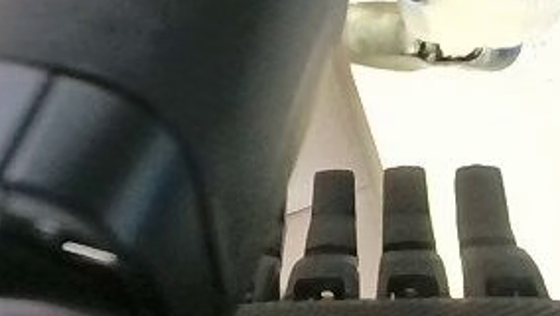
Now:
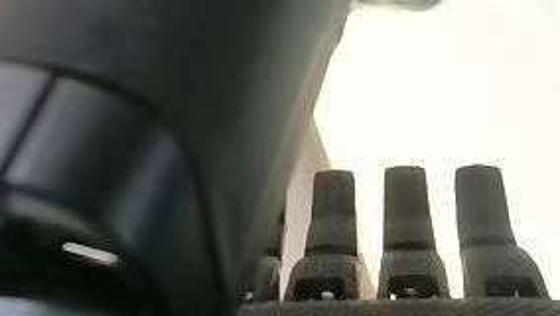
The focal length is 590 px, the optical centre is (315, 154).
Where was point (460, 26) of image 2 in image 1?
[533, 90]
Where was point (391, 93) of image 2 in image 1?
[457, 153]
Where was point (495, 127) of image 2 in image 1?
out of view
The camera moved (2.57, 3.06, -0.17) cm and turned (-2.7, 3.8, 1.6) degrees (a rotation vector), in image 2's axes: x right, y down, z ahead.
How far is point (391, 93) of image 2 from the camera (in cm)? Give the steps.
In image 1: (457, 153)
Lens distortion: small
Corrected for the turn = (457, 153) rotated by (2.7, -3.8, -1.6) degrees = (416, 122)
Disparity in y = 122 - 93 = 29 px
Pixels from centre = 122 - 154 = -32 px
Depth = (focal length * move down - pixels from centre * move ahead) / disparity = (590 * 3.06 - (-32) * (-0.17)) / 29 = (1805.4 - 5.44) / 29 = 1799.96 / 29 = 62.1 cm
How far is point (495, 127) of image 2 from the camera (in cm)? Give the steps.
In image 1: out of view, so can't triangulate
Estimated depth ≈ 60.9 cm
